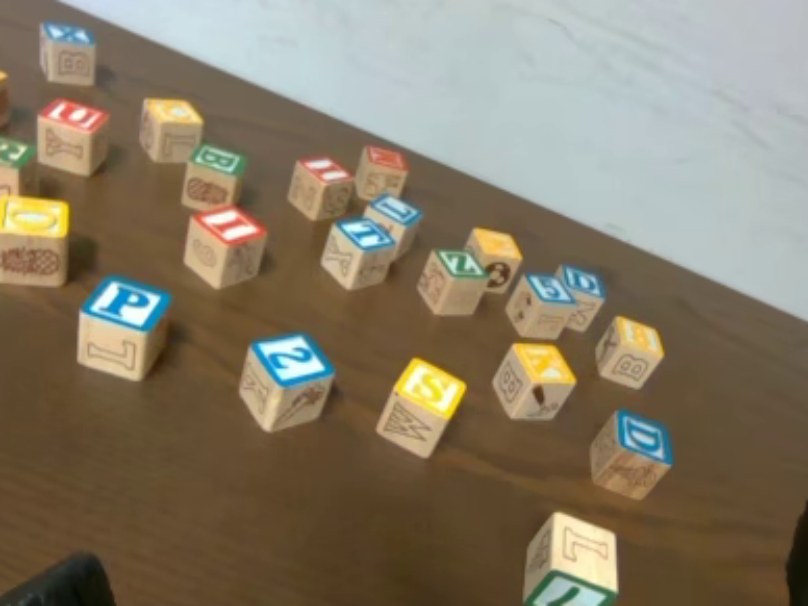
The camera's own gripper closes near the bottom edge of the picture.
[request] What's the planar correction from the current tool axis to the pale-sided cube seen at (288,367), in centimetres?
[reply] left by 6.7 / down by 5.8
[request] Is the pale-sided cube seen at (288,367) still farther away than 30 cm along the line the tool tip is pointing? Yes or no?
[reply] no
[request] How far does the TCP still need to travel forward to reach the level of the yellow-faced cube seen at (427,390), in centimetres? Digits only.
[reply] 21.3
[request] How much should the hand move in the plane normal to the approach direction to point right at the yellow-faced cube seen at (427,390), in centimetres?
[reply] left by 0.6 / down by 7.8
